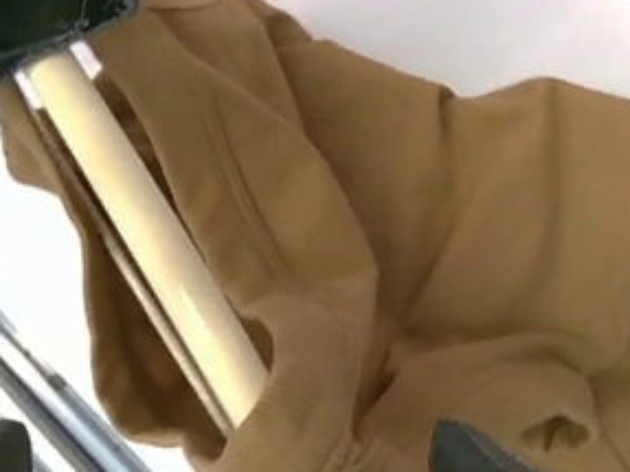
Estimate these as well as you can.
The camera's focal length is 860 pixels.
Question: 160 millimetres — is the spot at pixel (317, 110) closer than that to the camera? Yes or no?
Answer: no

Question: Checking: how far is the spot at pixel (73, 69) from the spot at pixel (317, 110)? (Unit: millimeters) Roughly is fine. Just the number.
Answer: 201

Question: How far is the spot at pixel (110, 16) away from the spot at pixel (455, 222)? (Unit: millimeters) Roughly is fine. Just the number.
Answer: 215

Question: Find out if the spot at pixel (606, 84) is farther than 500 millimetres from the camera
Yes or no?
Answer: no

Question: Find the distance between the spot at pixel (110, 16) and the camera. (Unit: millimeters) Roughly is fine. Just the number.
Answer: 199

